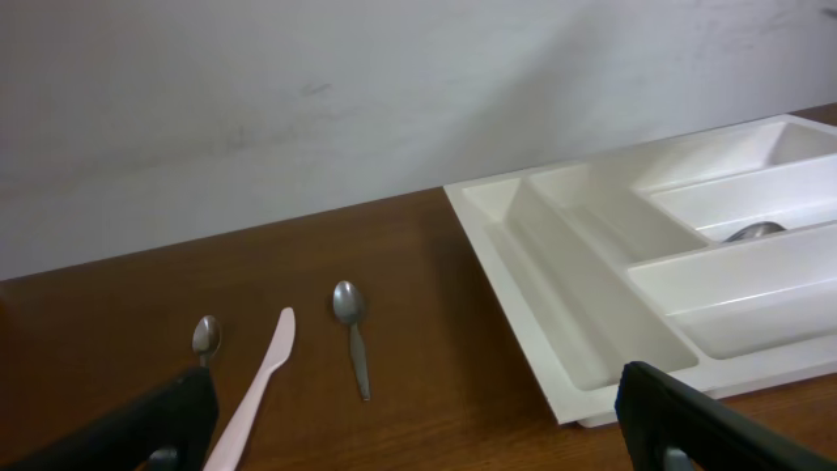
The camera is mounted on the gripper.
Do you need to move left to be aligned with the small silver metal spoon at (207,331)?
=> Yes.
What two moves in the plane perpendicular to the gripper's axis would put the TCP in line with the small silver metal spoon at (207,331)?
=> Shift 20.2 centimetres left and 18.5 centimetres down.
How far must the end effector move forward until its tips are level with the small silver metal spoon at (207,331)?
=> Something like 24.9 centimetres.
